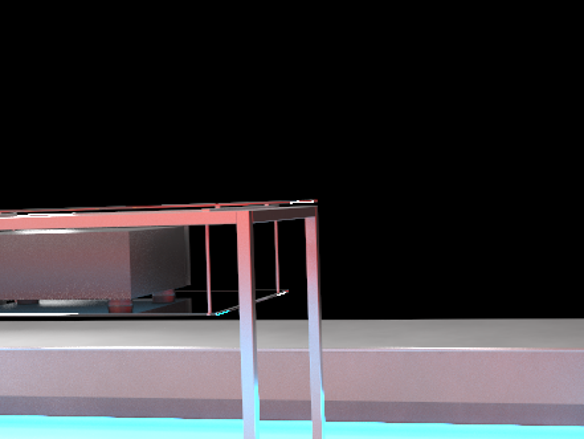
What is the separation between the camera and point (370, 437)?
341cm

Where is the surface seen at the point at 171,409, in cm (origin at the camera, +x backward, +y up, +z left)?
(-380, -61, 39)

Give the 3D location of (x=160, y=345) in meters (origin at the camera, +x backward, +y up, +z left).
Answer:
(-3.67, -0.39, 0.41)

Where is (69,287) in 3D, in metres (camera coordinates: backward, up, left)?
(-2.49, -0.14, 0.47)

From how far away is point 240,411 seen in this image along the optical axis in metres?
3.74

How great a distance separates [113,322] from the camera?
174 inches

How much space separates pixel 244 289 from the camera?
7.32ft

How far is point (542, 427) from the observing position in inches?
136

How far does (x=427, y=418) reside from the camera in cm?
359

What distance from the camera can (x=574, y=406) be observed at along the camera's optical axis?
11.4 ft

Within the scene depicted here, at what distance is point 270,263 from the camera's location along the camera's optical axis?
433 cm

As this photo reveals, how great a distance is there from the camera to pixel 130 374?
362 cm
